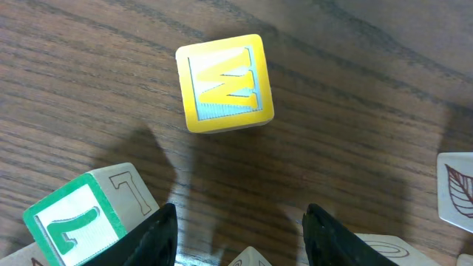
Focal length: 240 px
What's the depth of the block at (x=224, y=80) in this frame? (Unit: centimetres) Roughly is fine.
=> 8 centimetres.
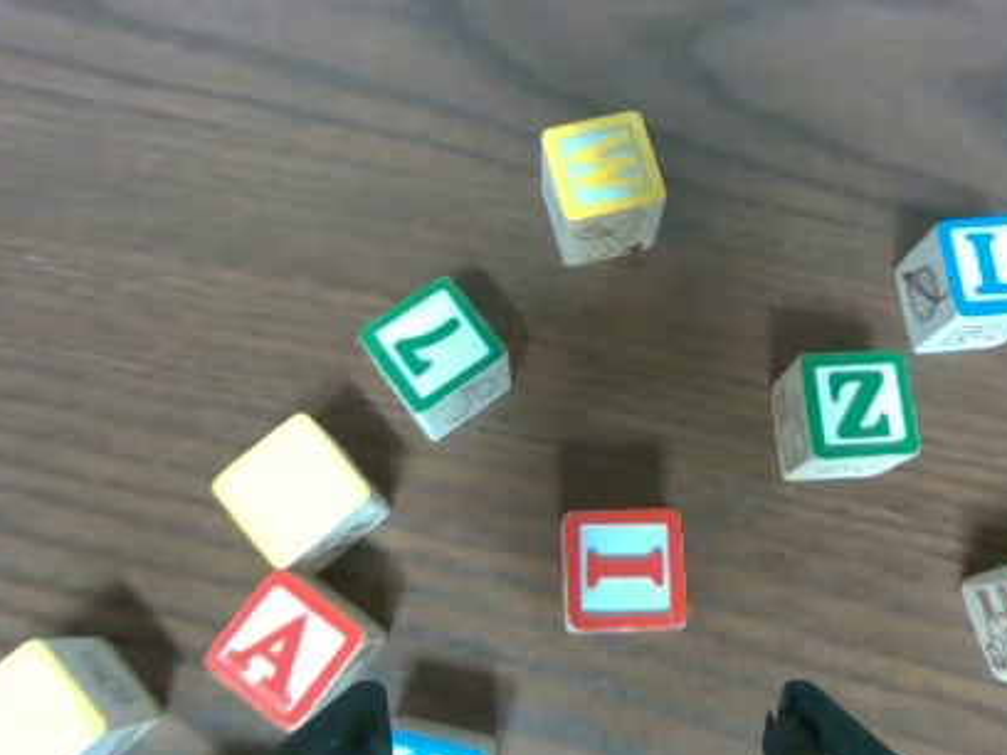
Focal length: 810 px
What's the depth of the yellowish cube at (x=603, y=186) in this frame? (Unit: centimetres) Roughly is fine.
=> 23 centimetres.
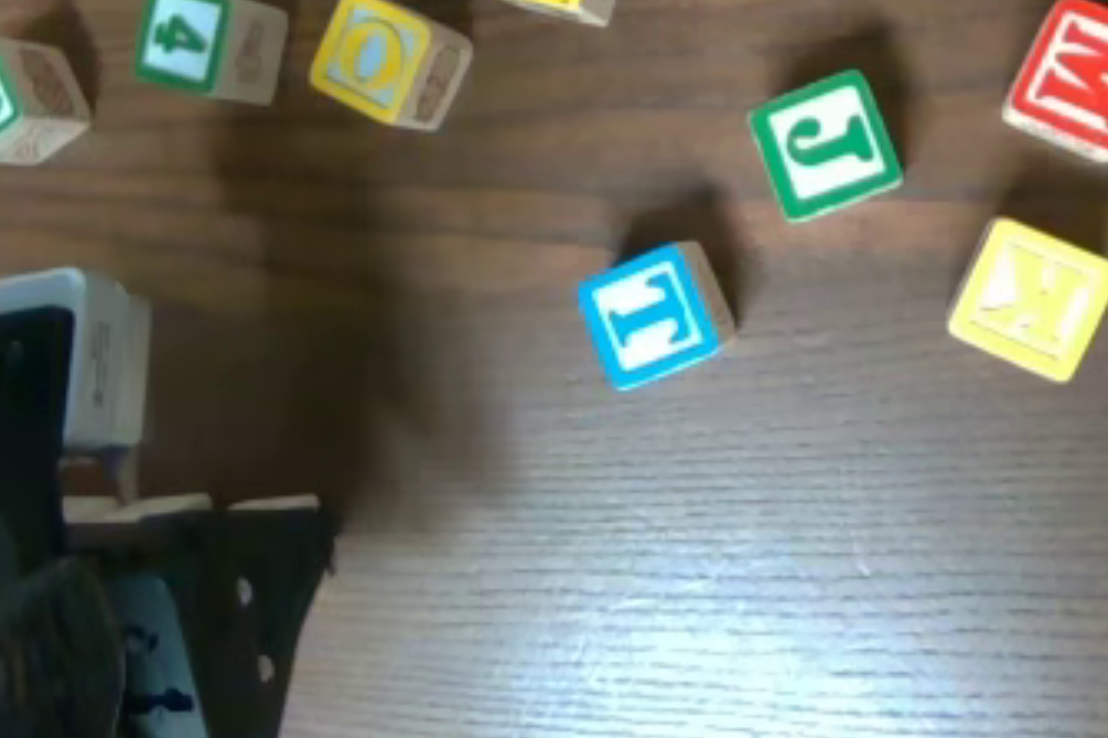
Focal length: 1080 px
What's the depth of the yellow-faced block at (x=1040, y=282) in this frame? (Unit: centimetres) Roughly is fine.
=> 25 centimetres.
